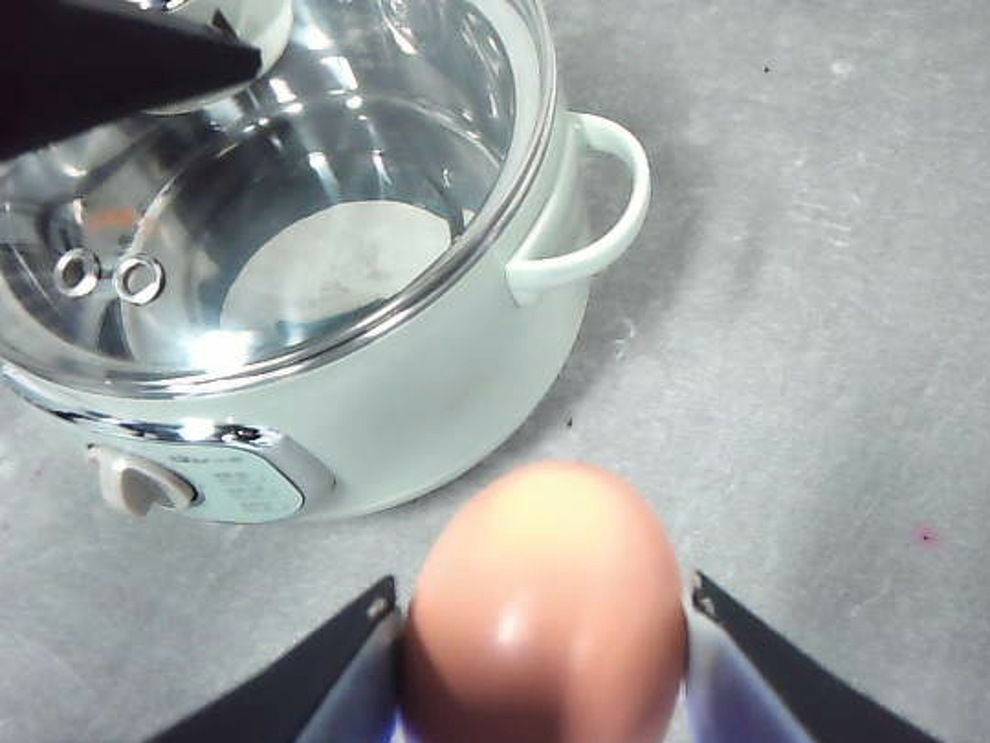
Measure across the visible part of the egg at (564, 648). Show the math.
Real span ≈ 4.0 cm
Edges: (404, 648), (686, 648)
Span in pixels = 686 - 404 = 282 px
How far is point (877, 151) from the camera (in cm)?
43.1
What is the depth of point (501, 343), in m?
0.30
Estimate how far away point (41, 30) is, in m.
0.23
